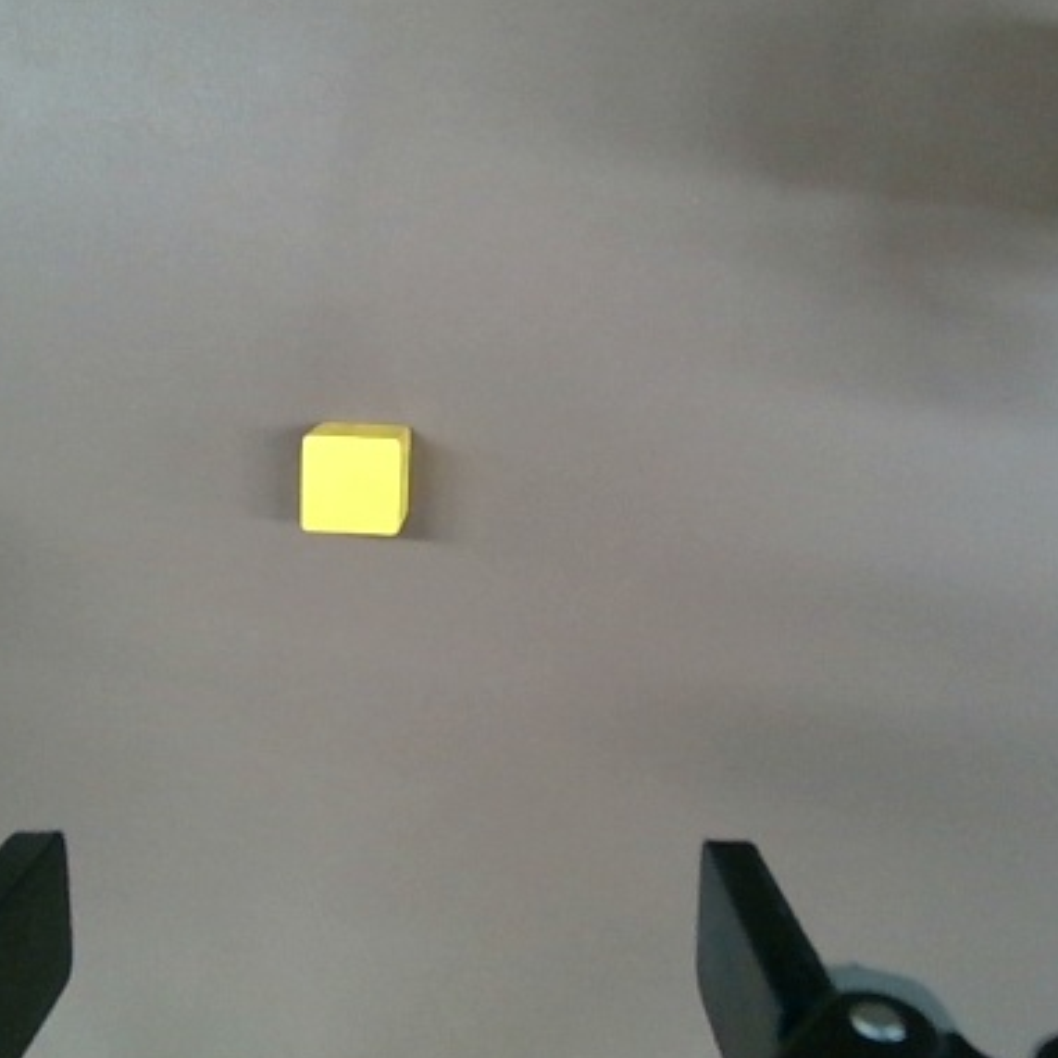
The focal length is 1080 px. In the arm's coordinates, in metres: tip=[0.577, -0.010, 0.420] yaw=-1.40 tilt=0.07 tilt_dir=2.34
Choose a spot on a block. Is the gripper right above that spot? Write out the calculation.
Block: pixel (356, 465)
Where the gripper would land: (480, 466)
Offset right in the image ~ -0.059 m
Offset up in the image ~ 0.008 m
Image right, in the arm's axes = (cos(yaw), sin(yaw)) = (cos(-1.40), sin(-1.40)) = (0.170, -0.985)
Image up, in the arm's axes = (-sin(yaw), cos(yaw)) = (0.985, 0.170)
Move = offset right * image right + offset up * image up = -0.059 * (0.170, -0.985) + 0.008 * (0.985, 0.170) = (-0.002, 0.059) m
New position = tip + move = (0.577, -0.010) + (-0.002, 0.059) = (0.575, 0.049) m
Length of the move = sqrt((-0.002)**2 + 0.059**2) = 0.059 m
Lined up (within 0.02 m)? 0.059 >= 0.02, so no
